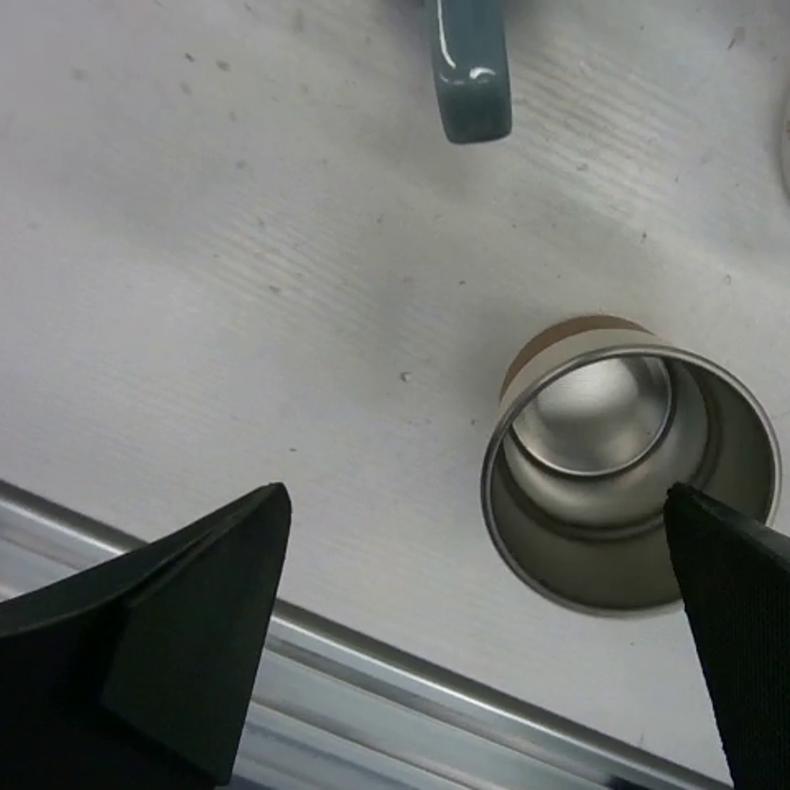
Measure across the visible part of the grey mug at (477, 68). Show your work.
Real size: about 1.4 cm
Edge pixels: (433, 73), (507, 65)
Apparent size = sqrt((507 - 433)^2 + (73 - 65)^2) = 74 px
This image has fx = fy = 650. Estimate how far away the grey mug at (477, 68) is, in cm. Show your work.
Distance from the camera = focal length * real size / apparent size = 650 * 1.4 / 74 = 12.3 cm
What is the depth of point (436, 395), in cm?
24.7
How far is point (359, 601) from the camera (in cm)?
27.5
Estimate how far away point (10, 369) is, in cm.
24.9
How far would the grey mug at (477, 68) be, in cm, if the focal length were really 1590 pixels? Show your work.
Distance from the camera = focal length * real size / apparent size = 1590 * 1.4 / 74 = 30.1 cm
